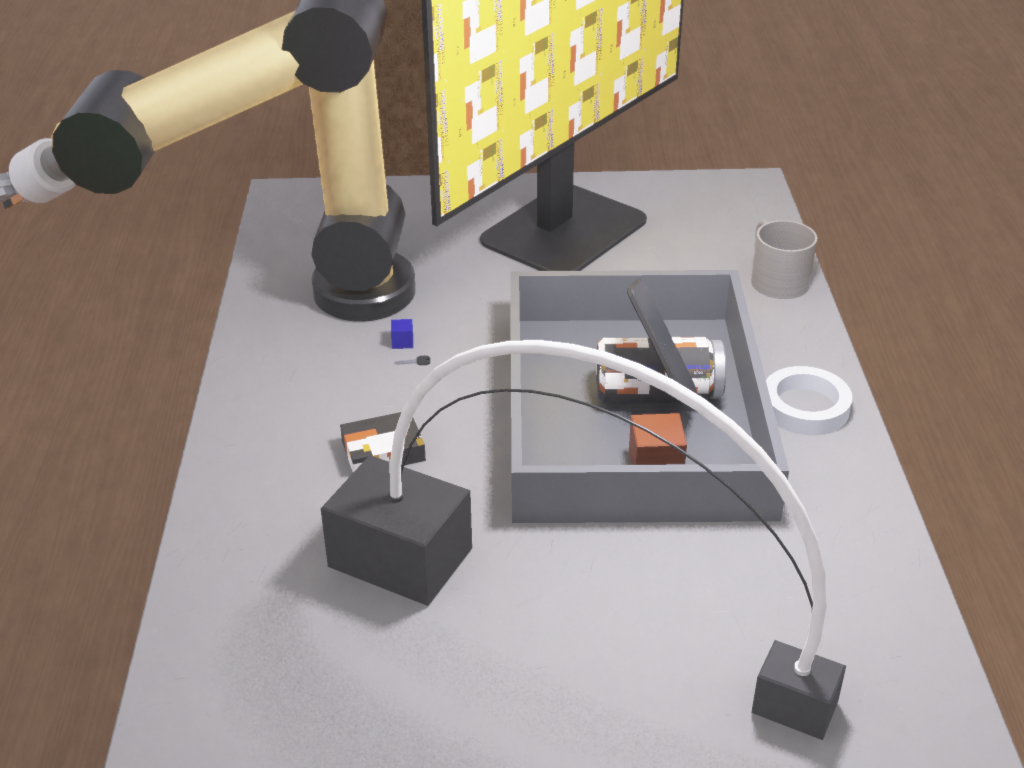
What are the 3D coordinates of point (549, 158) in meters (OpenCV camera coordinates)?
(0.053, -0.320, 1.876)

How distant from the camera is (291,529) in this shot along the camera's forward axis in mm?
1467

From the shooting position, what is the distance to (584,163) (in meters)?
3.506

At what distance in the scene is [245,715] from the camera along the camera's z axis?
4.152 ft

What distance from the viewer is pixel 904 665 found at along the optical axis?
1310mm

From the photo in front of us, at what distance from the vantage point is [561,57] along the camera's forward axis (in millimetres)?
1780

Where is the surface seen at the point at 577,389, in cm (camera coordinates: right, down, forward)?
(8.2, 0.7, 166.0)

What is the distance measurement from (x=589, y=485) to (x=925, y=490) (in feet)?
4.124

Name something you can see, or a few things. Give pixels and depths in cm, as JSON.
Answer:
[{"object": "monitor", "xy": [535, 110], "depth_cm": 177.9}, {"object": "cube", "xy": [652, 447], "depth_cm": 148.8}]

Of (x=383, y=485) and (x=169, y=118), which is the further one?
(x=169, y=118)

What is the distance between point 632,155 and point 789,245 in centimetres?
173.4

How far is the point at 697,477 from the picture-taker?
56.42 inches

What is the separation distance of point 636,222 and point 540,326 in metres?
0.297

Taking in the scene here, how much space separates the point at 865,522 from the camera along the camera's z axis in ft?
4.828

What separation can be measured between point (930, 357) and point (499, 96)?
1.470 meters

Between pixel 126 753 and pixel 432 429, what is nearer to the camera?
pixel 126 753

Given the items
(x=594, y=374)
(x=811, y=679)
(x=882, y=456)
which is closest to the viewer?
(x=811, y=679)

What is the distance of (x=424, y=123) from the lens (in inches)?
117.58
